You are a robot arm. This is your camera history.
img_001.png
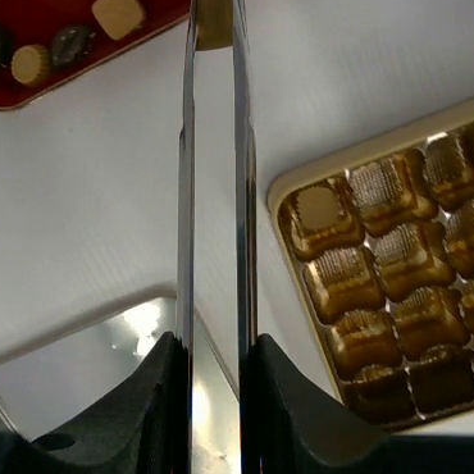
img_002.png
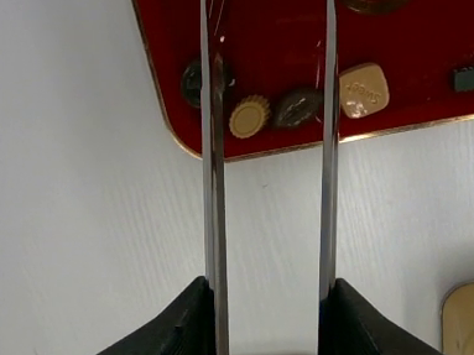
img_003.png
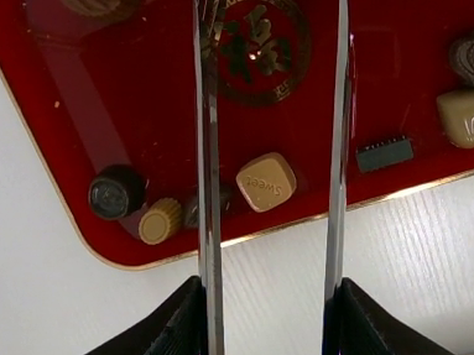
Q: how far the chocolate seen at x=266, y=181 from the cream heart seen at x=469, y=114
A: Around 9.8 cm
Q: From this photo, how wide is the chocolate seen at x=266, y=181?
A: Around 2.7 cm
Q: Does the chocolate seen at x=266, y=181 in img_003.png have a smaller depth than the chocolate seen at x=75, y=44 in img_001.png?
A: Yes
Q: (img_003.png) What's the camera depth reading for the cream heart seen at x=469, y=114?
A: Around 21.4 cm
